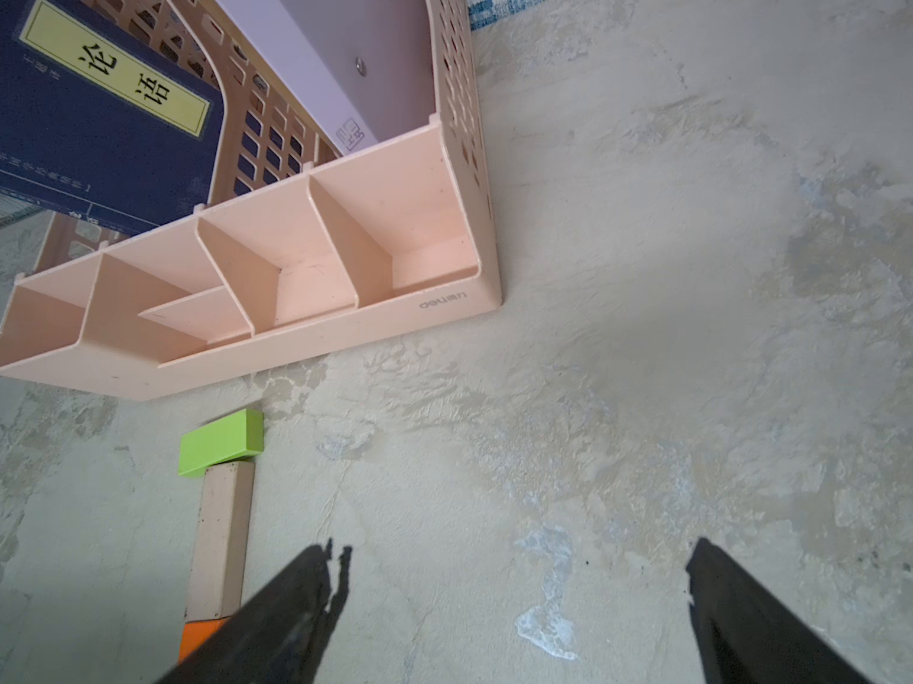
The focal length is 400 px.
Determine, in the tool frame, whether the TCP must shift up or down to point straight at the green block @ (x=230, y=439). Down.
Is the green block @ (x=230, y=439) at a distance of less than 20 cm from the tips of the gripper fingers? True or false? False.
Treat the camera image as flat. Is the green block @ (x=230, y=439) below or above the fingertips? Above.
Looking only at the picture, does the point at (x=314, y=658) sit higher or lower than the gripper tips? Lower.
